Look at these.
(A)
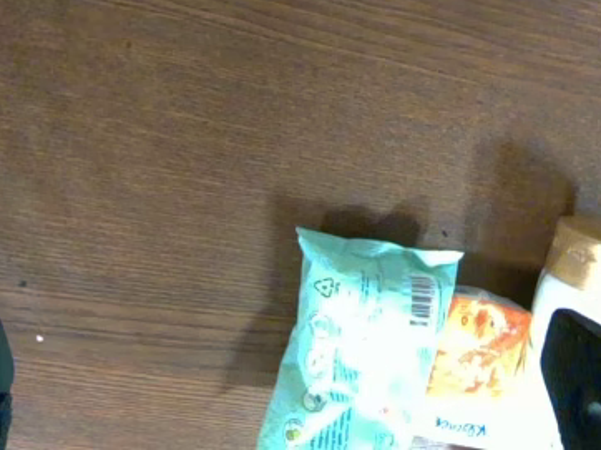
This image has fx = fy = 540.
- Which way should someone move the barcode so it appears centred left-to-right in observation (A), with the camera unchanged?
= left
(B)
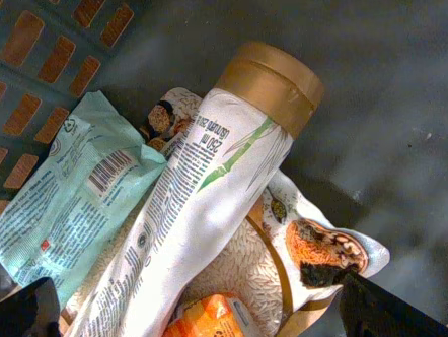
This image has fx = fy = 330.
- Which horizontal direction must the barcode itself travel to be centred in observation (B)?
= right
